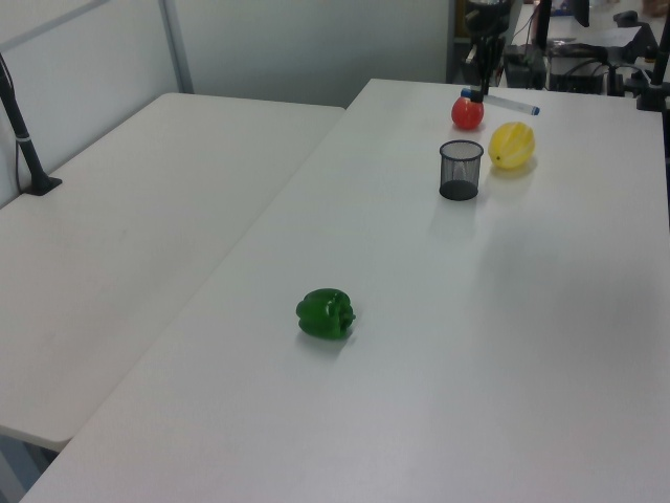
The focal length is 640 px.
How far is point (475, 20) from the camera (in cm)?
103.1
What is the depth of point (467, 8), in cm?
103.5
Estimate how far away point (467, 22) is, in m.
1.046
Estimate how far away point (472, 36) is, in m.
1.048
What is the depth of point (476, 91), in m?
1.118
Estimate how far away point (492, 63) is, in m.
1.105
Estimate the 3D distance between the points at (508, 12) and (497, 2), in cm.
2.7
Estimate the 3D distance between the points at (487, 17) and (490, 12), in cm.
1.0
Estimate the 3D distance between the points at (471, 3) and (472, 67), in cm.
10.1
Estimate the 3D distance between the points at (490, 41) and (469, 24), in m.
0.055
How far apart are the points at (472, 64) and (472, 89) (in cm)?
7.7
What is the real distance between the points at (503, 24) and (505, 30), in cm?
1.4
